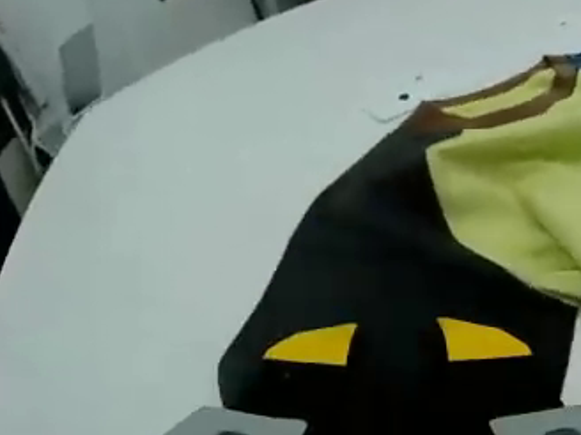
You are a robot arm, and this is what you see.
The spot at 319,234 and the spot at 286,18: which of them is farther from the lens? the spot at 286,18
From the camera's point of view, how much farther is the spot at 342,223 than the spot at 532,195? 0.048 m
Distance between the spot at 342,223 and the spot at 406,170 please 0.044 m
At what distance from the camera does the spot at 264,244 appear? 0.223 m
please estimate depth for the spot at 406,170 0.191 m
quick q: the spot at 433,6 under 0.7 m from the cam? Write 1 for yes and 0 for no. 1
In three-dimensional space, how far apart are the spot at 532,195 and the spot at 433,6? 0.448 m
